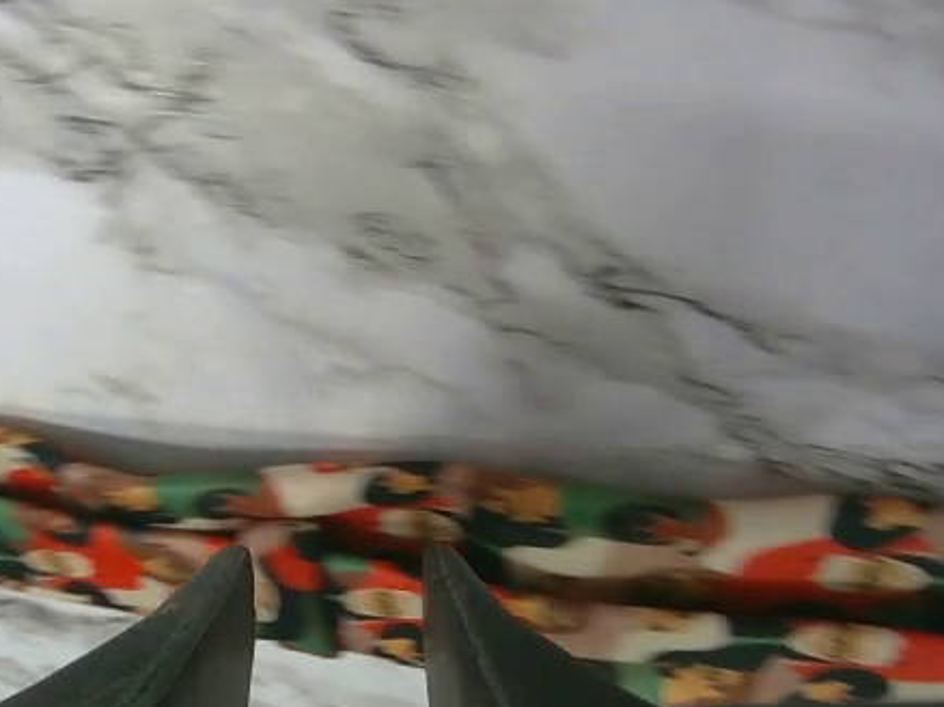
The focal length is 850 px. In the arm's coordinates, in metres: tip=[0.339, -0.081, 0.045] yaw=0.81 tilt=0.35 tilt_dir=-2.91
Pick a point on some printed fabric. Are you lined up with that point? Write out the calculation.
Printed fabric: pixel (811, 595)
Where the gripper would land: (371, 479)
Error right in the image: about 0.083 m
Error up in the image: about -0.011 m
Image right, in the arm's axes = (cos(yaw), sin(yaw)) = (cos(0.81), sin(0.81)) = (0.689, 0.724)
Image up, in the arm's axes = (-sin(yaw), cos(yaw)) = (-0.724, 0.689)
Move = error right * image right + error up * image up = 0.083 * (0.689, 0.724) + (-0.011) * (-0.724, 0.689) = (0.065, 0.053) m
Goal = tip + move = (0.339, -0.081) + (0.065, 0.053) = (0.404, -0.028) m
Distance to move = sqrt(0.065^2 + 0.053^2) = 0.084 m
Lined up (within 0.02 m)? 0.084 >= 0.02, so no
